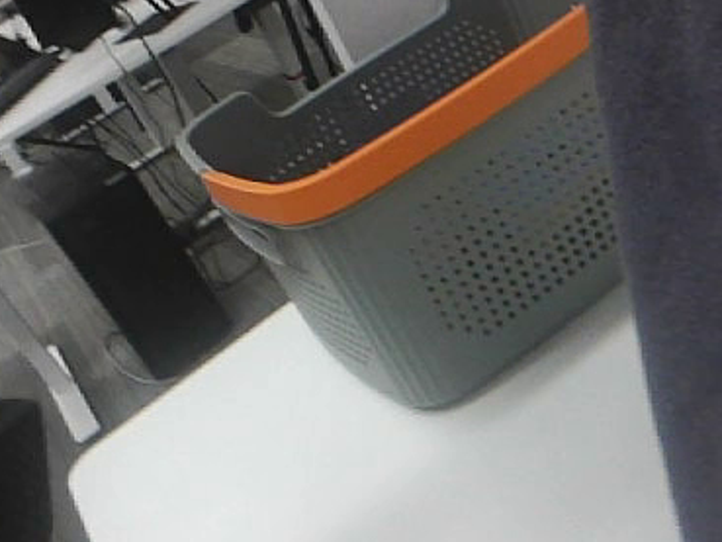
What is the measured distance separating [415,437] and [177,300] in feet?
5.252

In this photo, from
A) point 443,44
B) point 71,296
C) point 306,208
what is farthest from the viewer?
point 71,296

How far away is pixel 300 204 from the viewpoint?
0.522 meters

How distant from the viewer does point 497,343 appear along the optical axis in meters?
0.604

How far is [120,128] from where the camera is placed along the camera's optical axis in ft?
9.469

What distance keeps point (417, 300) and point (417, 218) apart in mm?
52

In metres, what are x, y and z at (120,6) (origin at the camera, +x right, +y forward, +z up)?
(-0.459, 1.875, 0.505)

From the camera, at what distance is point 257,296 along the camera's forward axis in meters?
2.282

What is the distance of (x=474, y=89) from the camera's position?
51.5cm

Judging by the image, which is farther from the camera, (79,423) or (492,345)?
(79,423)

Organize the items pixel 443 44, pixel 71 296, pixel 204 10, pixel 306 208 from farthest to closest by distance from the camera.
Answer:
pixel 71 296
pixel 204 10
pixel 443 44
pixel 306 208

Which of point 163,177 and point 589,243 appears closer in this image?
point 589,243

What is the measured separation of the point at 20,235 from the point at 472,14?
2.798 metres

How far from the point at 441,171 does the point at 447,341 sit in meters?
0.110

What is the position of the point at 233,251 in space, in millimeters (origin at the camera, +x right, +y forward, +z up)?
(-326, 2531, 51)

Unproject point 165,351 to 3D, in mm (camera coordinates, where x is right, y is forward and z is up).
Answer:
(-421, 2154, -172)

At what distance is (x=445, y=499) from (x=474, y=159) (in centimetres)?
19.1

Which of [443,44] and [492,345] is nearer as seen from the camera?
[492,345]

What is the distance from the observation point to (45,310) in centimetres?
272.6

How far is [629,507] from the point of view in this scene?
49.4cm

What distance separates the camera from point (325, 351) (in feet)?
2.354

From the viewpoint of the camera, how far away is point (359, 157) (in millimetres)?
509

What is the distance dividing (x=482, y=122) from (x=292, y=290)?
0.608 feet
